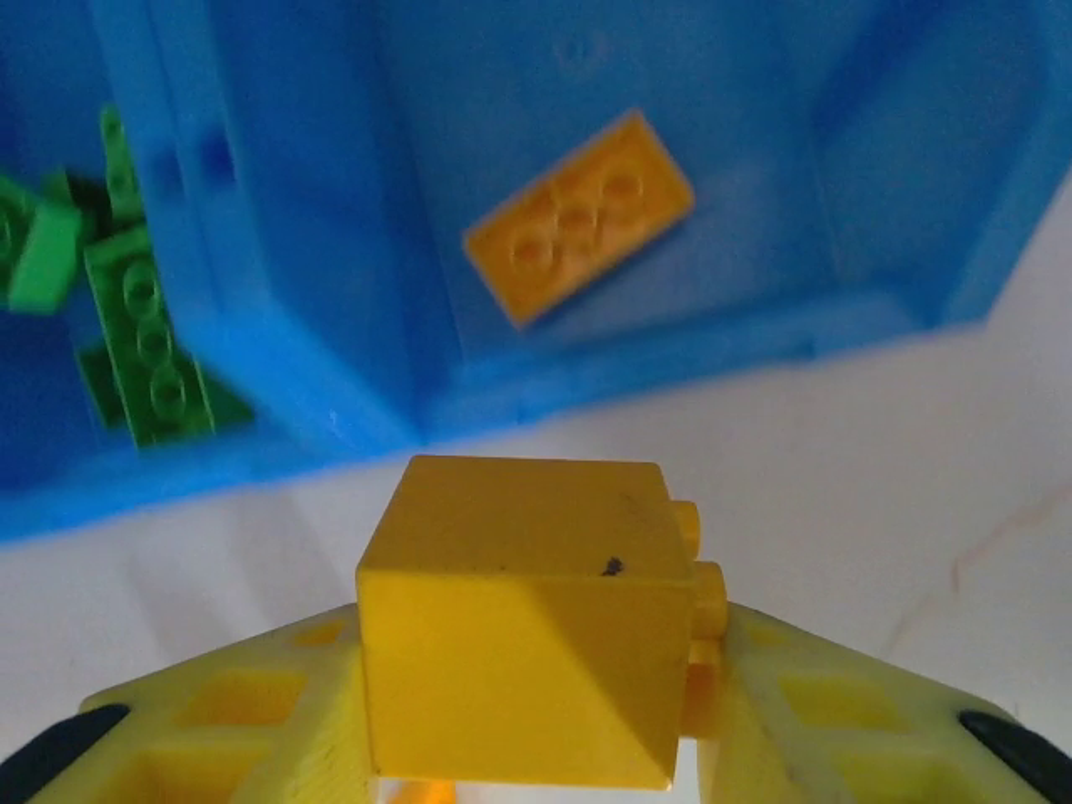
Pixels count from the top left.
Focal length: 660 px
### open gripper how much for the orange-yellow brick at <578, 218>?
Probably around 3.5 centimeters.

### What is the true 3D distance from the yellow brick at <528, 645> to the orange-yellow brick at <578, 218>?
About 14.9 centimeters.

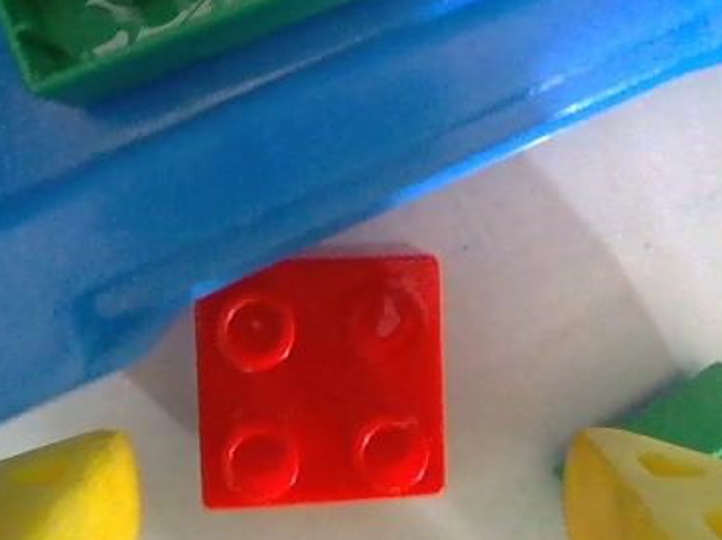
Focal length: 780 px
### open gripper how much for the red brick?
Probably around 3.1 centimeters.

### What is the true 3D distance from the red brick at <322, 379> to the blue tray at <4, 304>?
About 4.7 centimeters.

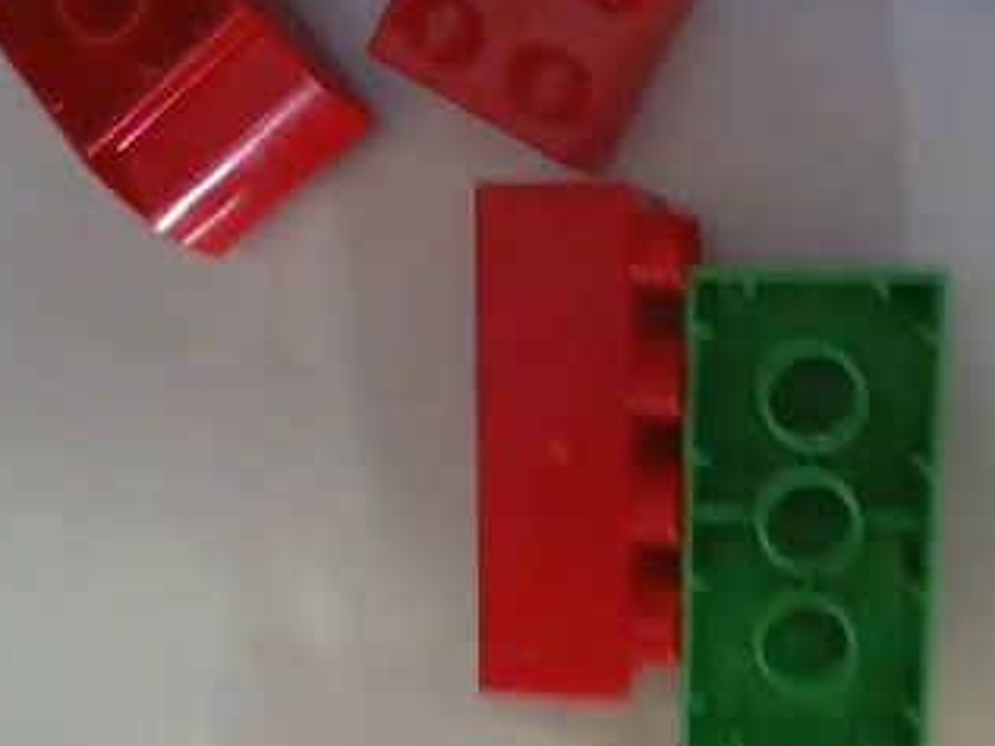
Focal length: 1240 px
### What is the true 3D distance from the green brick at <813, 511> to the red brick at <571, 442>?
About 3.2 centimeters.

